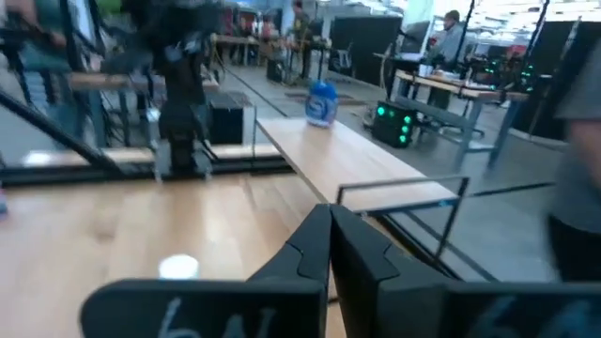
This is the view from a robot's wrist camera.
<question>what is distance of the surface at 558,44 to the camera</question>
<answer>It's 361.1 centimetres away.</answer>
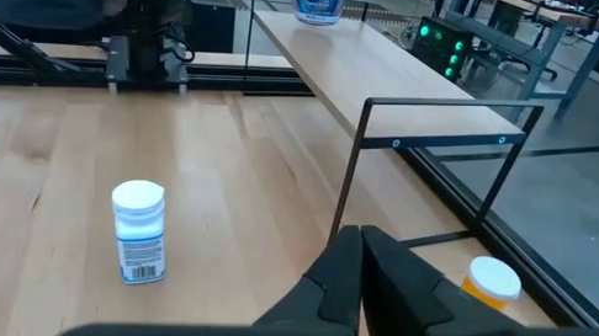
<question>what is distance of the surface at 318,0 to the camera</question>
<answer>It's 58.0 centimetres away.</answer>
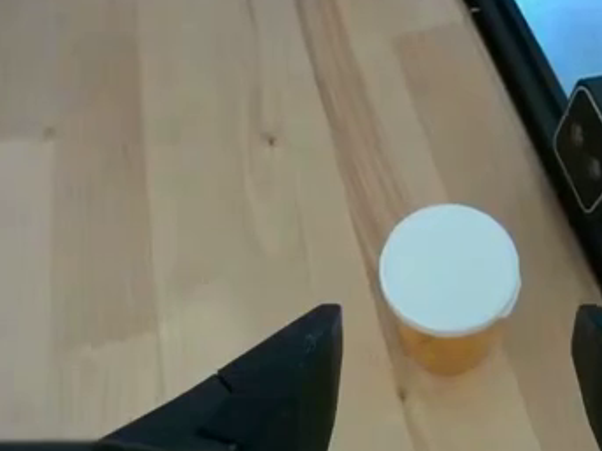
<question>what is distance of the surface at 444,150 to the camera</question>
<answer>It's 28.9 centimetres away.</answer>
